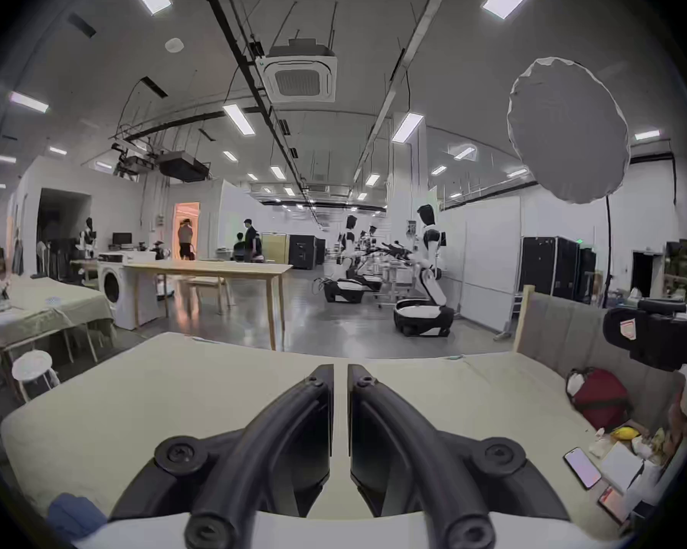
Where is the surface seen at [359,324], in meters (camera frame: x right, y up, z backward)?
(0.215, -0.657, -2.819)

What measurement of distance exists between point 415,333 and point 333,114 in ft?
21.09

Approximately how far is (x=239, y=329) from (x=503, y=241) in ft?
11.21

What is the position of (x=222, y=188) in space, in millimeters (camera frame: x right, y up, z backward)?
(-3784, 2680, -5787)

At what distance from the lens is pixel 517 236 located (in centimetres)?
204.3

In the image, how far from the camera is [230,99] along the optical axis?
145.85 inches

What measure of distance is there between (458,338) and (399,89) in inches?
217.87

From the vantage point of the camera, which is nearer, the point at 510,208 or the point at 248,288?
the point at 510,208

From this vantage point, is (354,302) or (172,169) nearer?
(354,302)

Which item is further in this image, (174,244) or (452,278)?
(174,244)

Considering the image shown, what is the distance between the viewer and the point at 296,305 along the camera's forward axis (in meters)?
3.59

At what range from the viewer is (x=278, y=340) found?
2.16 m

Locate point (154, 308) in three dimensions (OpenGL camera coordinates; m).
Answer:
(-2.322, -0.423, -1.988)

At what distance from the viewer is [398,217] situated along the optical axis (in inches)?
225.29

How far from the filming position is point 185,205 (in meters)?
5.85

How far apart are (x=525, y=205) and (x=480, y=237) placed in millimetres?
5263

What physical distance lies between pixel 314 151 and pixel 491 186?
750.2cm

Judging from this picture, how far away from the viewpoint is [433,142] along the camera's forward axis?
20.111 ft

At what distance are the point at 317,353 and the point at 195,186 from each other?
6.99 meters

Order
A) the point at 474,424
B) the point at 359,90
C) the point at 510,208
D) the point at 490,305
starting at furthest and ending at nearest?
the point at 359,90 > the point at 490,305 > the point at 510,208 > the point at 474,424

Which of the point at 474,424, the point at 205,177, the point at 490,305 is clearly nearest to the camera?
the point at 474,424

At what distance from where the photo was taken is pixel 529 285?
929 millimetres

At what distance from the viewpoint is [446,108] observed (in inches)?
169.46
